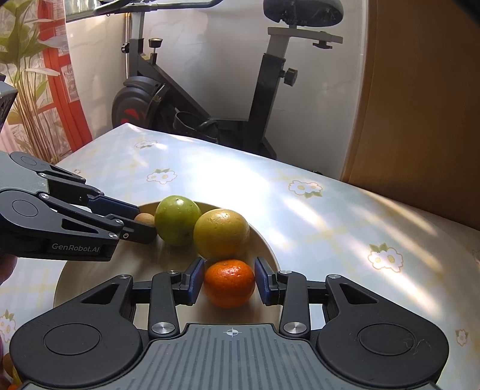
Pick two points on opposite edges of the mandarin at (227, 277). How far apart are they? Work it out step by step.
Actual size ≈ 3.2 cm
Endpoints: (226, 259), (231, 308)
Size in pixels = √((231 - 226)² + (308 - 259)²) = 49 px
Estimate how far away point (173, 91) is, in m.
0.78
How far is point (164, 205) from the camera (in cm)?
20.1
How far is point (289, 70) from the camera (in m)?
0.56
